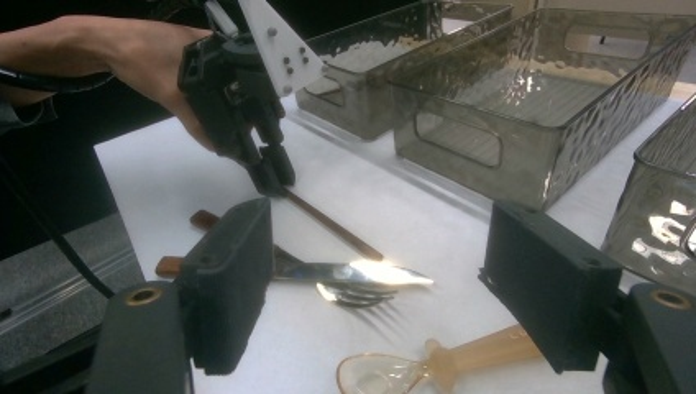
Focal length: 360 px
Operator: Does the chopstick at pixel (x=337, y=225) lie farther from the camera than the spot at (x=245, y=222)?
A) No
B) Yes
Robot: B
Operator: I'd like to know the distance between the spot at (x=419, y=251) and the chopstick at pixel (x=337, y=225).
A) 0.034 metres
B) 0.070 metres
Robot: B
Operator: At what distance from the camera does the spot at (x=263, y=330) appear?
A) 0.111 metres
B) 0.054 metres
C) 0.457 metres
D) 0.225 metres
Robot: D
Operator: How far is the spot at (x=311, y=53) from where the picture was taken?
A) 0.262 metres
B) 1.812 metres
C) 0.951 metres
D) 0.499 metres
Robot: A
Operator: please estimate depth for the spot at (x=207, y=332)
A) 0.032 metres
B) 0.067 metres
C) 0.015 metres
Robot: B
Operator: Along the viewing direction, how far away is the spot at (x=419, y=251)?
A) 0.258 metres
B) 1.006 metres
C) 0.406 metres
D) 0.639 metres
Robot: A
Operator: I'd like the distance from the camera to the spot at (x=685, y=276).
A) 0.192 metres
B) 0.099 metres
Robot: A
